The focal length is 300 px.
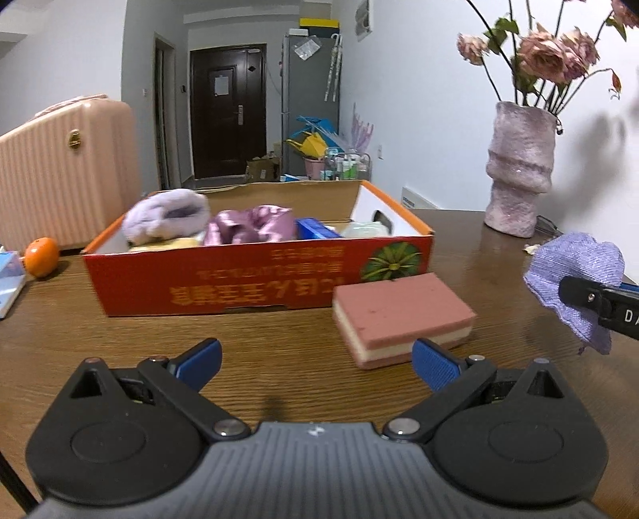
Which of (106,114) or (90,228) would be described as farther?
(90,228)

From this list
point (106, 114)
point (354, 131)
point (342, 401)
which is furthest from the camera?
point (354, 131)

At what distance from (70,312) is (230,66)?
15.243ft

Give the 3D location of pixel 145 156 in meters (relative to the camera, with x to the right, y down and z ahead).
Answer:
(-1.772, -1.129, 2.542)

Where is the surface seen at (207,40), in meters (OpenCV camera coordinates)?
(-1.639, -3.367, 3.267)

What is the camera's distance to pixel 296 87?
245.6cm

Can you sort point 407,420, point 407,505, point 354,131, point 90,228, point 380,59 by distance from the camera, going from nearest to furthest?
point 407,505 → point 407,420 → point 90,228 → point 380,59 → point 354,131

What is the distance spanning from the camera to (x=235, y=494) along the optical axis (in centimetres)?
3.8

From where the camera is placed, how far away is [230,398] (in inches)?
7.08

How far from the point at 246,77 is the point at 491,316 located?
184.44 inches

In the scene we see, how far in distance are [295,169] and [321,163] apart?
60.4 centimetres

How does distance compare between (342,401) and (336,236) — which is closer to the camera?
(342,401)

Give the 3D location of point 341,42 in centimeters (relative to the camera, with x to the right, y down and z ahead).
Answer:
(22.4, -212.6, 224.6)

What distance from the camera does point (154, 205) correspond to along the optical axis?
24.7cm

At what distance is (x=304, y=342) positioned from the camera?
23.2cm

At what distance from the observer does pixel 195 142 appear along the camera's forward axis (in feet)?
13.296

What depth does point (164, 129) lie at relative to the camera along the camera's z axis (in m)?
3.072

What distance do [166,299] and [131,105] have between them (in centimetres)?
281.2

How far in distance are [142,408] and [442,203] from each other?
1.208 metres

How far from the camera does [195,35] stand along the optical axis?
10.392 ft

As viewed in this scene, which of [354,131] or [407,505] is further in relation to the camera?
[354,131]

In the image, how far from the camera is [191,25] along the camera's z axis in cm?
304.6

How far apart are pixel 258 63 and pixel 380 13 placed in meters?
3.023
